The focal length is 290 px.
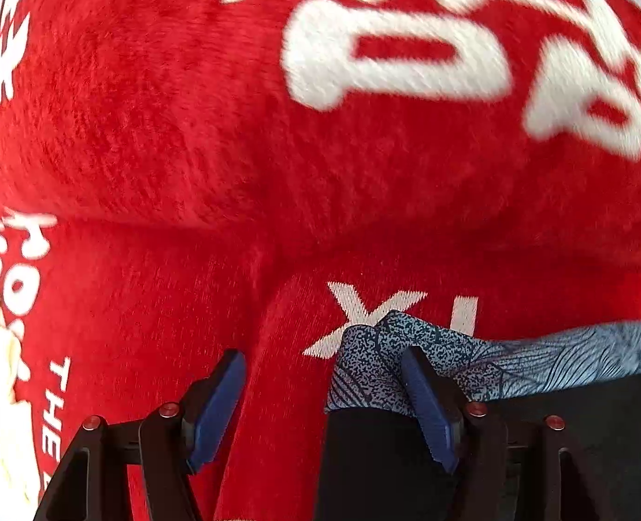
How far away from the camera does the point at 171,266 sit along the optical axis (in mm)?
181

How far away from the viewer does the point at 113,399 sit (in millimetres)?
144

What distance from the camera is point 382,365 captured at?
10.8 cm

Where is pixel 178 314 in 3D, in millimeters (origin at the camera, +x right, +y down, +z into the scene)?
(-94, 35, 169)

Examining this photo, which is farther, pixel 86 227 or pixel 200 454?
pixel 86 227

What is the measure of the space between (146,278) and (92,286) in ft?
0.207

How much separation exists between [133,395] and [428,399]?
18.3cm

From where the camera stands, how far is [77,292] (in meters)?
0.177

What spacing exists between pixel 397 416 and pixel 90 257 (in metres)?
0.258

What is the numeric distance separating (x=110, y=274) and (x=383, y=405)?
0.706 ft

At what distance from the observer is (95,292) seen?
0.578ft

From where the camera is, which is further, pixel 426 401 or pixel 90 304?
pixel 90 304

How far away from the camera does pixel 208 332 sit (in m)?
0.164

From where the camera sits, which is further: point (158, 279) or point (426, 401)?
point (158, 279)

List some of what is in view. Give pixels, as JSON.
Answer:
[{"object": "red plush blanket", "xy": [181, 124]}, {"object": "pants", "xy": [367, 472]}, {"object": "patterned waistband", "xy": [529, 361]}]

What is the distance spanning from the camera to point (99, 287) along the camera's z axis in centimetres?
17.8

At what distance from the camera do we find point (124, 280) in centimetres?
18.0

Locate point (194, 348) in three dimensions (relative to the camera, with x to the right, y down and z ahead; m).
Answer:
(-0.080, 0.054, 0.161)
